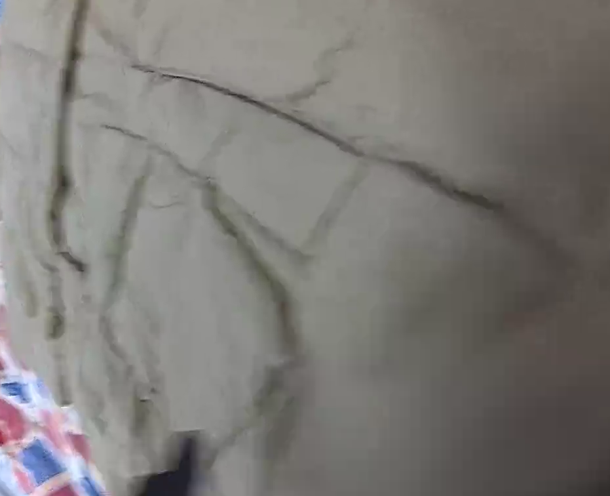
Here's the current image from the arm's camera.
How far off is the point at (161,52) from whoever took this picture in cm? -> 13.3cm
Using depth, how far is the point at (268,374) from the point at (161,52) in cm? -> 12.2cm
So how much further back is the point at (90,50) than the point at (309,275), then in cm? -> 6.7cm
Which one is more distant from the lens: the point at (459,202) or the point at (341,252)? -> the point at (341,252)
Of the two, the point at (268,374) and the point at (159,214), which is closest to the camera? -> the point at (268,374)
